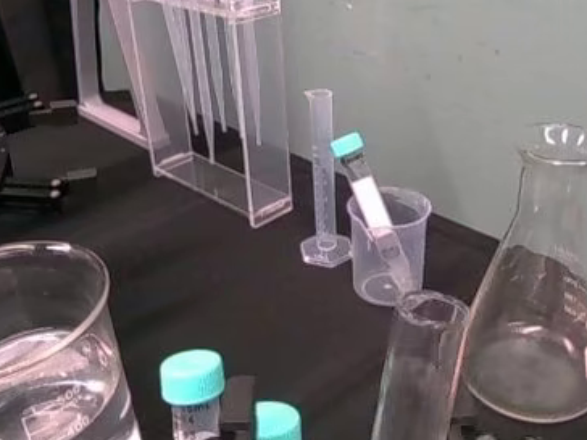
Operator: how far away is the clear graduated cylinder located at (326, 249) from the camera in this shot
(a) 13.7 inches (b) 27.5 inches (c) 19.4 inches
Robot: c
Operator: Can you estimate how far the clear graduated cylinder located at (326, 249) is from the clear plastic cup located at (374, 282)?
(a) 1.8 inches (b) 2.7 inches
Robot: b
